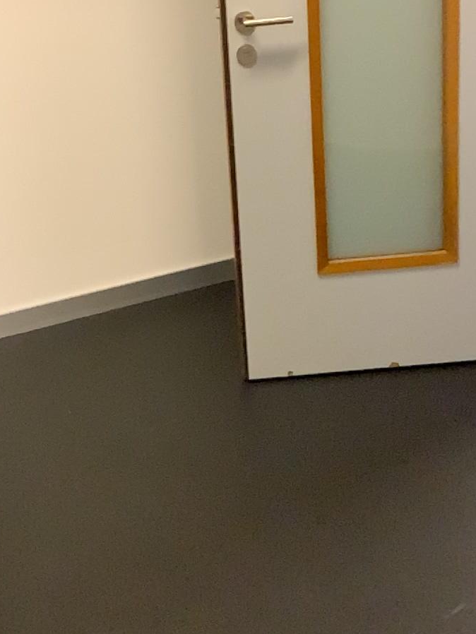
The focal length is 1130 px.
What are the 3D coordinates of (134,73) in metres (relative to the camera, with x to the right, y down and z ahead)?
(-0.32, -0.76, 3.48)

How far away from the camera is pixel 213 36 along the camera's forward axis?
3.39 m

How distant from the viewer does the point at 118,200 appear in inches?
142

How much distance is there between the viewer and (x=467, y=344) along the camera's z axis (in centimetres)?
322

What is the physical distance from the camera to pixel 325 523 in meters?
2.56

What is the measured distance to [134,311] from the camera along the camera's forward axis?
12.0 feet

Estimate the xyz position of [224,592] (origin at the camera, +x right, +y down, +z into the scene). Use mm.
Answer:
(-31, 549, 2358)

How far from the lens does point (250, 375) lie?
315cm

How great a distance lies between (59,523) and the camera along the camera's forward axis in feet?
8.56

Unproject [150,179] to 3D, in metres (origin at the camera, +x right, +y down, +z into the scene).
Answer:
(-0.28, -0.44, 3.64)

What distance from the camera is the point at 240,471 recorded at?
2.78 m

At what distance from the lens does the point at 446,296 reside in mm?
3158
